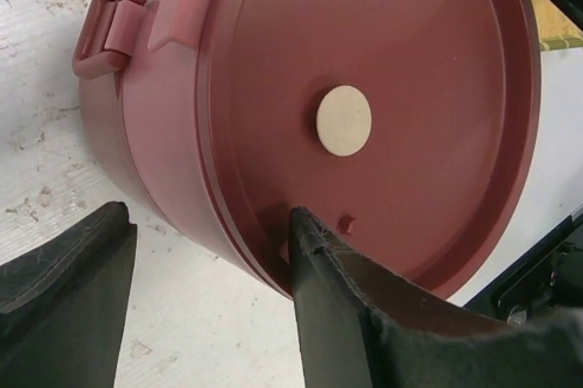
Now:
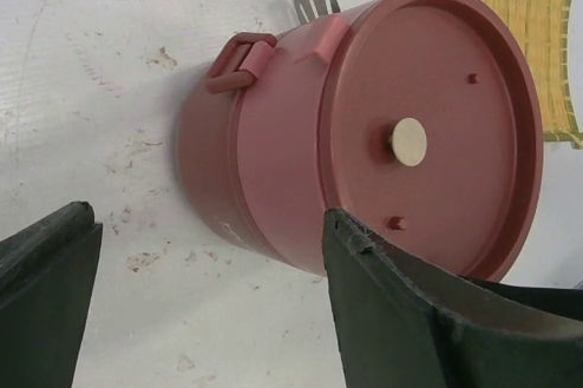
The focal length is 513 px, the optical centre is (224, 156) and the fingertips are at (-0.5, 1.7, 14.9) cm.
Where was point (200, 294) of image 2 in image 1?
[147, 273]
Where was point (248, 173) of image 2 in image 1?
[145, 172]
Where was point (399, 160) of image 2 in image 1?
[332, 153]
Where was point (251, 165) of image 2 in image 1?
[147, 166]
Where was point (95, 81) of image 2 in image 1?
out of view
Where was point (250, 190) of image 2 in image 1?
[153, 187]
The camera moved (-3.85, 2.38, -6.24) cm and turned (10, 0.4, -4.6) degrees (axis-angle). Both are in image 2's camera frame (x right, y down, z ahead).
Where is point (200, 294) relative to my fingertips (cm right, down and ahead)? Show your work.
Match in image 1: (147, 273)
Lens distortion: small
With the camera's turn undone = (147, 273) rotated by (-10, -0.4, 4.6) degrees = (125, 365)
Parallax in x = 125 - 200 = -75 px
Pixels from centre = 125 - 224 = -99 px
Depth = (focal length * move right - pixels from centre * move ahead) / parallax = (513 * (-3.85) - (-99) * (-6.24)) / (-75) = (-1975.05 - 617.76) / (-75) = -2592.81 / (-75) = 34.6 cm
Right of the camera = (x - centre x) * depth / focal length = (200 - 224) * 34.6 / 513 = -1.6 cm
Down from the camera = (y - centre y) * depth / focal length = (294 - 156) * 34.6 / 513 = 9.3 cm
Offset = (right, down, depth) - fingertips = (-1.6, 9.3, 34.6) - (-0.5, 1.7, 14.9) = (-1.1, 7.6, 19.7) cm
Would closing now pinch that exact spot? no
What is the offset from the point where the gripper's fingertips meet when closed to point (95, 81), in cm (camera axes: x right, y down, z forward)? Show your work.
Match in image 1: out of view, so can't triangulate
Depth: about 32.0 cm
Right of the camera = (x - centre x) * depth / focal length = (95 - 224) * 32.0 / 513 = -8.0 cm
Down from the camera = (y - centre y) * depth / focal length = (81 - 156) * 32.0 / 513 = -4.7 cm
Offset = (right, down, depth) - fingertips = (-8.0, -4.7, 32.0) - (-0.5, 1.7, 14.9) = (-7.5, -6.4, 17.1) cm
Would closing now pinch that exact spot? no
